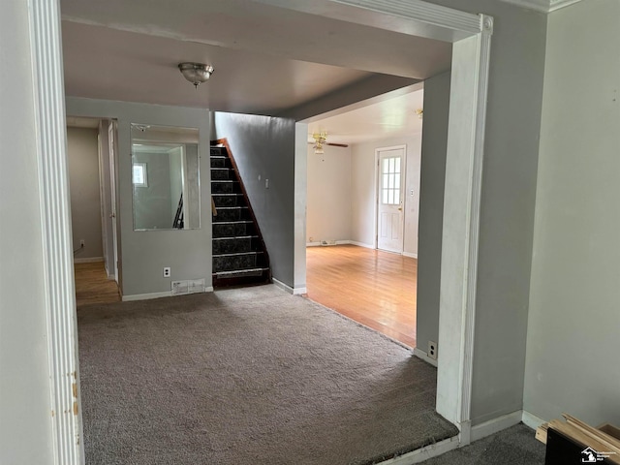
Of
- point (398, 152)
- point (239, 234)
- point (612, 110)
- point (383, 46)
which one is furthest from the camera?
point (398, 152)

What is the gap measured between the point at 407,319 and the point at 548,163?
2.29 m

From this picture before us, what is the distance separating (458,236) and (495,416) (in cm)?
97

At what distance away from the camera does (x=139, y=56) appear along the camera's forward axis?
2742 millimetres

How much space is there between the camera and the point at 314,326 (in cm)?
370

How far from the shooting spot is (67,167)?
1.18 metres

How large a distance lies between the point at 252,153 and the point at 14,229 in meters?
4.70

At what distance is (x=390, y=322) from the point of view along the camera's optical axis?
3941mm

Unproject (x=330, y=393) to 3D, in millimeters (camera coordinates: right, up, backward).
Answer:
(122, -945, -2502)

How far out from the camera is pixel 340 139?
26.5ft

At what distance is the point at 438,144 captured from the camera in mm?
2838

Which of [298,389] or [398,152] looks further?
[398,152]

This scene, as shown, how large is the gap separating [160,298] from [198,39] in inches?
124

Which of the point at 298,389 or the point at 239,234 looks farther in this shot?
the point at 239,234

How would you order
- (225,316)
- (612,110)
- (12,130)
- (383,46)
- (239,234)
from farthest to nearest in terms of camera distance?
(239,234) > (225,316) > (383,46) > (612,110) > (12,130)

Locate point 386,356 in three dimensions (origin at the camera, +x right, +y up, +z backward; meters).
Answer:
(0.55, -0.89, -3.07)

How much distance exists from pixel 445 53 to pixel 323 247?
21.6ft

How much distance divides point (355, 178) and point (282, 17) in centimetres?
743

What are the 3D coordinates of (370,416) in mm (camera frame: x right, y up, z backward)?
(320, -969, -2254)

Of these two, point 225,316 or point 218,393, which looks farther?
point 225,316

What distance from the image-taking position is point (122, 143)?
441cm

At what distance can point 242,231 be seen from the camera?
227 inches

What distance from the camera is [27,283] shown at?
114cm
